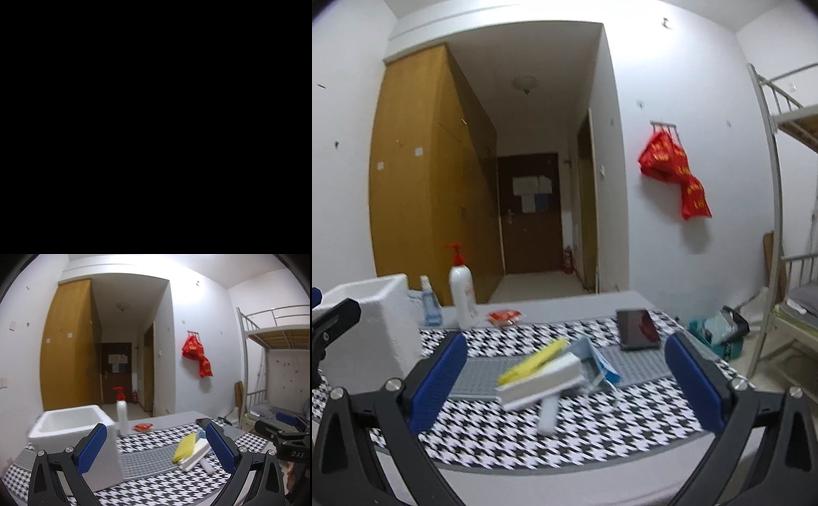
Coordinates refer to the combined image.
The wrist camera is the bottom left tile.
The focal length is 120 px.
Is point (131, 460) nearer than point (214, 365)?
Yes

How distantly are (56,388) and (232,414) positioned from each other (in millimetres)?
2775

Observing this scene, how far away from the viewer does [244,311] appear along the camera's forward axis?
5.198 feet

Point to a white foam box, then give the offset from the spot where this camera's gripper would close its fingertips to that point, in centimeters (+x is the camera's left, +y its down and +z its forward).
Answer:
(75, 438), offset (13.4, 4.7, 2.3)

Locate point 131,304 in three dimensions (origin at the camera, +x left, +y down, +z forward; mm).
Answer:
(547, -1895, 2127)

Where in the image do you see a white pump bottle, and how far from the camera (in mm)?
(122,414), 439 mm

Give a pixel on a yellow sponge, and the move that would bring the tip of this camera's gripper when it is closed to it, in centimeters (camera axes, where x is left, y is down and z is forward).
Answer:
(185,446), offset (-8.8, 13.7, 19.3)

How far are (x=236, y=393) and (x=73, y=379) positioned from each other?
270.1 centimetres

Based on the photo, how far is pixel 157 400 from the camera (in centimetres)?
221.3

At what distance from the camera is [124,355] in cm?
380.5

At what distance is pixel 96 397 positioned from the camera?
2.642 meters

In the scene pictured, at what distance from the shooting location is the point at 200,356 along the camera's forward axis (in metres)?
1.485

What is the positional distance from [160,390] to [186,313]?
1.356 m

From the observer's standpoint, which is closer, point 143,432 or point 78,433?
point 78,433

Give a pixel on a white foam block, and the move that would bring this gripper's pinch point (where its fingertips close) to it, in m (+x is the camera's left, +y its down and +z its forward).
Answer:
(195, 455), offset (-0.108, 0.145, 0.144)

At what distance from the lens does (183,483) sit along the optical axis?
21.3cm

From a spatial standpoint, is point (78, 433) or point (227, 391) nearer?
point (78, 433)

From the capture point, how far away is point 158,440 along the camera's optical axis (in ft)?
1.403

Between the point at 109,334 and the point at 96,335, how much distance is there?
3.912ft

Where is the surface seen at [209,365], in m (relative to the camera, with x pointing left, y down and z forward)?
(-0.774, -0.332, 1.578)

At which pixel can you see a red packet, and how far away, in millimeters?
[143, 426], 506 millimeters

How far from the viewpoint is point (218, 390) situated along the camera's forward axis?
182.2cm
